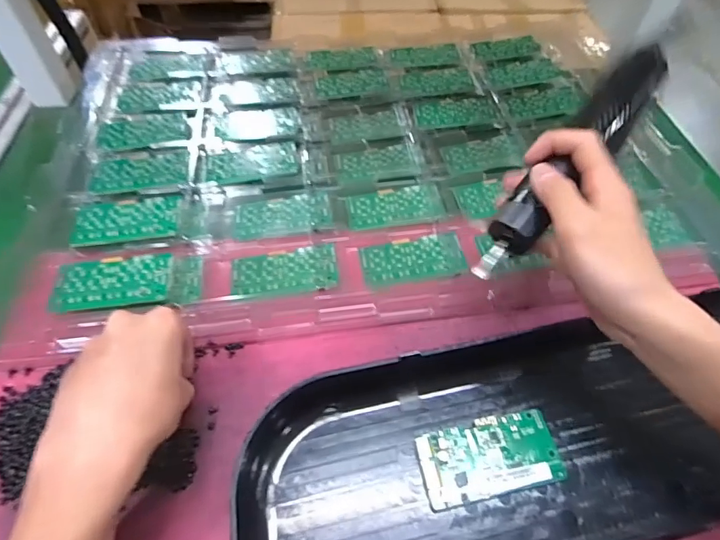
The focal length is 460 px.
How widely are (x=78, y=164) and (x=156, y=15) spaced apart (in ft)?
6.382

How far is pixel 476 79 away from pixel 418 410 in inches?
17.42

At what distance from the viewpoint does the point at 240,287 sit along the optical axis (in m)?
0.408

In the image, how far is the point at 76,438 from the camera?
235 mm

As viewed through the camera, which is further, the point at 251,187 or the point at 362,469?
the point at 251,187

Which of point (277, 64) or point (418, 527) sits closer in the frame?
point (418, 527)

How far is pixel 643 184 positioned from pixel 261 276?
15.59 inches

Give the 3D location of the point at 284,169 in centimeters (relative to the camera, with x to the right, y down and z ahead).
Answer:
(-7.9, -10.6, 48.3)

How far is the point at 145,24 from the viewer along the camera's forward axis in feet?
5.537

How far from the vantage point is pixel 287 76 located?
0.588 metres

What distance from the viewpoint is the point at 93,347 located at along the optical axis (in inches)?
10.98

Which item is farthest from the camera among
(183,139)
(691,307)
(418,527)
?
(183,139)

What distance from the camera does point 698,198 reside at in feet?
1.478

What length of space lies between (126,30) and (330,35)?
2.510 feet

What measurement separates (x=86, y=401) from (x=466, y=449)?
0.235 m

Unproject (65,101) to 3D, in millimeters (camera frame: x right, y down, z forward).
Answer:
(-360, -206, 569)

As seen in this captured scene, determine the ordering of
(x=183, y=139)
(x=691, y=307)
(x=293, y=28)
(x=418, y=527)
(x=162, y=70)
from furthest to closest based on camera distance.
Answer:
(x=293, y=28) → (x=162, y=70) → (x=183, y=139) → (x=418, y=527) → (x=691, y=307)

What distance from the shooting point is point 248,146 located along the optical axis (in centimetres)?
50.3

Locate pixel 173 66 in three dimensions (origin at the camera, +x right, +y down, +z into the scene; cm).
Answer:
(-24.0, -26.3, 59.4)

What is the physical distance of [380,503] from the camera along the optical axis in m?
0.310

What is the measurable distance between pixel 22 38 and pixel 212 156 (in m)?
0.249

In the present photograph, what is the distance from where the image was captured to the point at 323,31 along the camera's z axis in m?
1.453

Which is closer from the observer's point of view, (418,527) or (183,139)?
(418,527)
